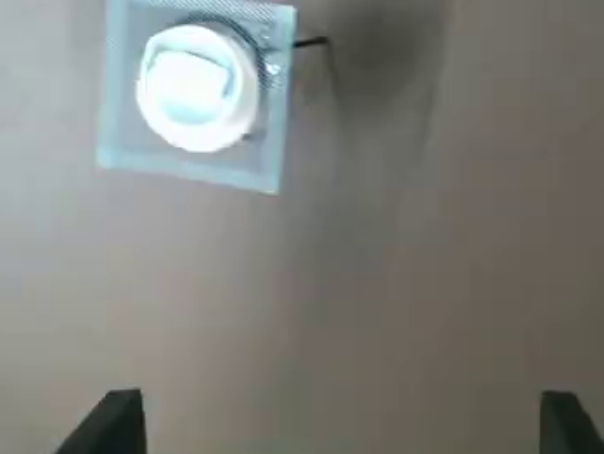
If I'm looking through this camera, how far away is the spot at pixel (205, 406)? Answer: 67.3 centimeters
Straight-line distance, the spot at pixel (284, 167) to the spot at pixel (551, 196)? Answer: 23.1 centimeters
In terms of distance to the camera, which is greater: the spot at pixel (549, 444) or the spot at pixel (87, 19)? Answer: the spot at pixel (87, 19)
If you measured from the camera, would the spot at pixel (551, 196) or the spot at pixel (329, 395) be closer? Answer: the spot at pixel (551, 196)
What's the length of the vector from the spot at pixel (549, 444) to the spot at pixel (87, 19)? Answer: 55.4 centimeters
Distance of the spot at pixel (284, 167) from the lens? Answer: 58.8 centimeters
